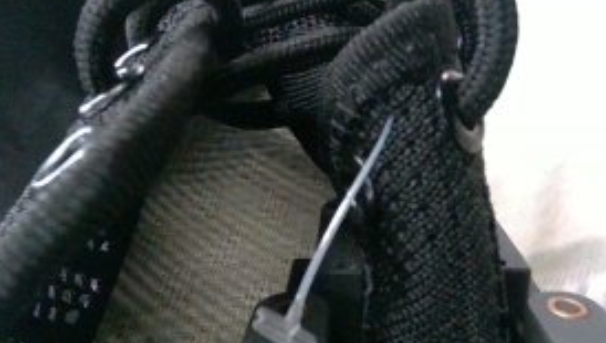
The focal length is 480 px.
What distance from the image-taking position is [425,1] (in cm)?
6.9

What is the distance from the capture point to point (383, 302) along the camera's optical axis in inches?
2.72

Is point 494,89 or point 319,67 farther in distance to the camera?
point 319,67

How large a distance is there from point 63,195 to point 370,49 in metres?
0.045

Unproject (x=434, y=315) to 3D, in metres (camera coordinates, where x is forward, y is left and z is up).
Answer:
(0.066, -0.019, -0.021)

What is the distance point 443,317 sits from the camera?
0.066 metres

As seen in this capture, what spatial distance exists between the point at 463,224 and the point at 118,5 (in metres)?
0.067

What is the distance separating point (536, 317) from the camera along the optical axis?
0.066m

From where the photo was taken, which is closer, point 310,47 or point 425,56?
point 425,56

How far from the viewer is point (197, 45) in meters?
0.087

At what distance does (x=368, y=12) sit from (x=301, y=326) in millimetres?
60

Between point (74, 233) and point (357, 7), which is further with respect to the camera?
point (357, 7)

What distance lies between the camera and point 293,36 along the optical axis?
0.094m

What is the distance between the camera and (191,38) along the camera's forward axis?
3.47 inches

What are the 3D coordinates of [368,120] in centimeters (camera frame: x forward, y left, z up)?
(7.1, -1.0, 0.7)

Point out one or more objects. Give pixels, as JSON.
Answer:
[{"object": "clear plastic tag fastener", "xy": [286, 330]}]

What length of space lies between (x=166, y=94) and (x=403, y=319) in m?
0.049

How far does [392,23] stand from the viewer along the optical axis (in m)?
0.070
